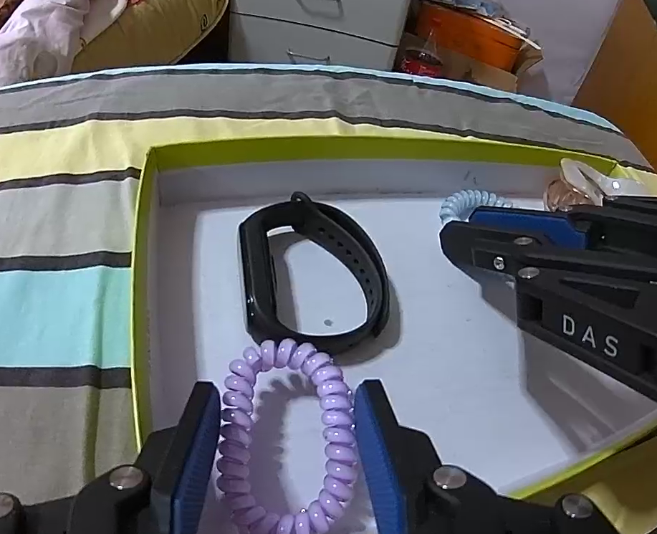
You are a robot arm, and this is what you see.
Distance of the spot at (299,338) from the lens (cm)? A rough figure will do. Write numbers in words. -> Fourteen centimetres
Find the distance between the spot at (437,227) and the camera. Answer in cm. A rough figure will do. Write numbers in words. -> Twenty-one centimetres
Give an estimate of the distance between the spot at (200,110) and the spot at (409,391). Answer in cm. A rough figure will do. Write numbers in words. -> Nineteen centimetres
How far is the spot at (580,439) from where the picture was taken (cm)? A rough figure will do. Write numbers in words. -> Fifteen centimetres
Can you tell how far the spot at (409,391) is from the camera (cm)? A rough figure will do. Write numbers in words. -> Fifteen centimetres
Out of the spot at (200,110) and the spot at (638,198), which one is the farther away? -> The spot at (200,110)
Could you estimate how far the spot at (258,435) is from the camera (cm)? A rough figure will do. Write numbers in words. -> Thirteen centimetres
